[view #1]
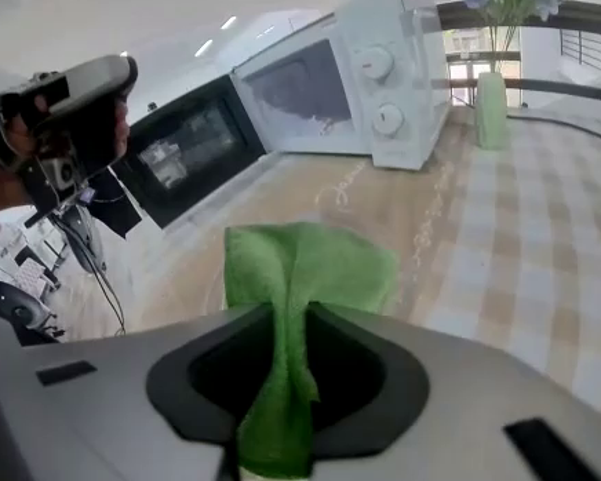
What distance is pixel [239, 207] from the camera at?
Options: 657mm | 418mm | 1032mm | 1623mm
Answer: 418mm
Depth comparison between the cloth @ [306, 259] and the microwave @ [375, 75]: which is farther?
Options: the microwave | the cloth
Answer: the microwave
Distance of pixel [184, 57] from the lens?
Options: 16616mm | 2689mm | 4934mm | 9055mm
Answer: 2689mm
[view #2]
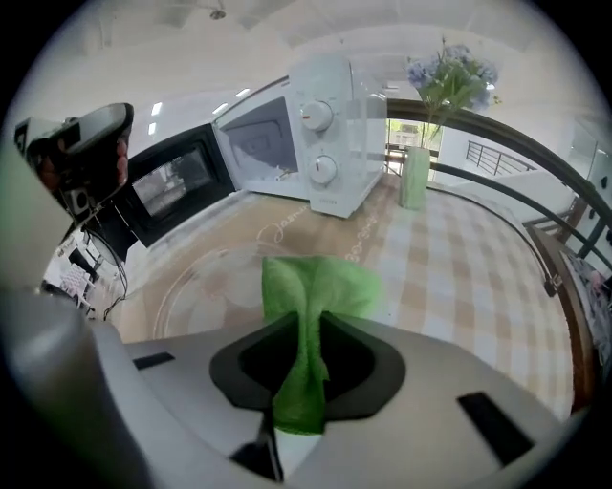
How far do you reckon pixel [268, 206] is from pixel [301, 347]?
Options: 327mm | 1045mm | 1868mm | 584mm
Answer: 327mm
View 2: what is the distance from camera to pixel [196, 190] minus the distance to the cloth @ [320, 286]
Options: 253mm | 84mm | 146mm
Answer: 253mm
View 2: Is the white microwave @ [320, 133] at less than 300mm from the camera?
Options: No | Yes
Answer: Yes
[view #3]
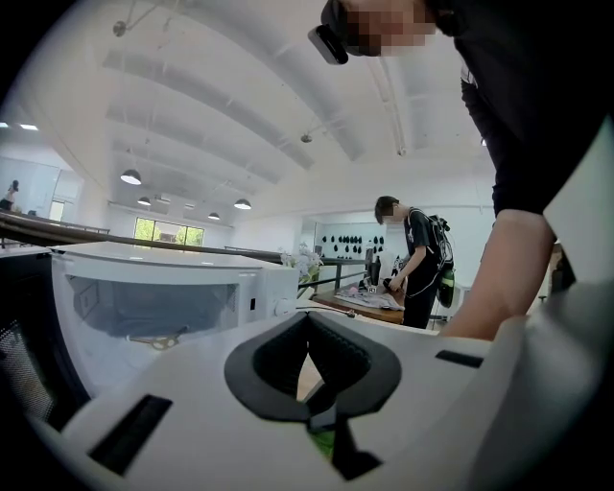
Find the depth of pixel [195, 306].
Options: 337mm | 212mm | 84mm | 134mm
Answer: 337mm
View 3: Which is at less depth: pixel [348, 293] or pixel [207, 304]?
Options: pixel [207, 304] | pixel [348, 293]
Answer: pixel [207, 304]
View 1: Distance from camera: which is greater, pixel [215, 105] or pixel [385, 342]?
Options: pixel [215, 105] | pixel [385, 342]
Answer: pixel [215, 105]
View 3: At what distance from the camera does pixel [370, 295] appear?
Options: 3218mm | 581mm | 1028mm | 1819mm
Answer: 1028mm
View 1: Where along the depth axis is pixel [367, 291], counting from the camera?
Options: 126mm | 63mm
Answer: 126mm
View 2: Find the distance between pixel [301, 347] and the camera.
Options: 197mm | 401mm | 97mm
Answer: 97mm
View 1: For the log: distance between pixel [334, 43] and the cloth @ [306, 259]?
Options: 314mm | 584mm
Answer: 314mm
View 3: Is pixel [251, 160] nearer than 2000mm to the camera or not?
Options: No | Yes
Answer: No
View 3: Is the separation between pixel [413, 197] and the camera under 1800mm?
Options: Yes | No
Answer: No
